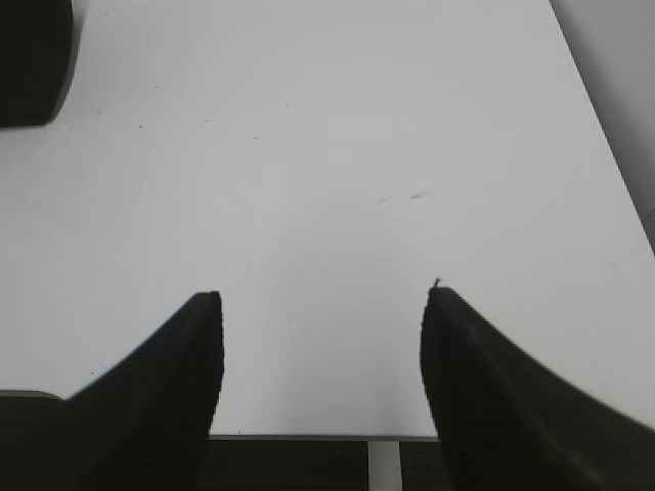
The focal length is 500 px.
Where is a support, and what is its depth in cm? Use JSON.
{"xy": [384, 465], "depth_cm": 31.0}
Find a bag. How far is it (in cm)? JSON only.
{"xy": [31, 60], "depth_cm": 39.1}
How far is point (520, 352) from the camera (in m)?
0.090
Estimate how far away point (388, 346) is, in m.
0.330
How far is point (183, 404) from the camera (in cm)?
8.9
